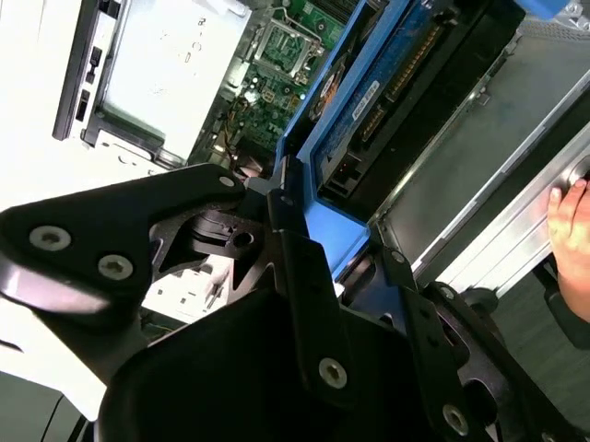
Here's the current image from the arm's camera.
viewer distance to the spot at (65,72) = 26.1 cm
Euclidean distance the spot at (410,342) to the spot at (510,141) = 29.7 cm
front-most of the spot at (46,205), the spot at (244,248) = the spot at (46,205)
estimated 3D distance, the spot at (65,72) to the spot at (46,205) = 24.6 cm
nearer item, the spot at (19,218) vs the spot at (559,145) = the spot at (19,218)
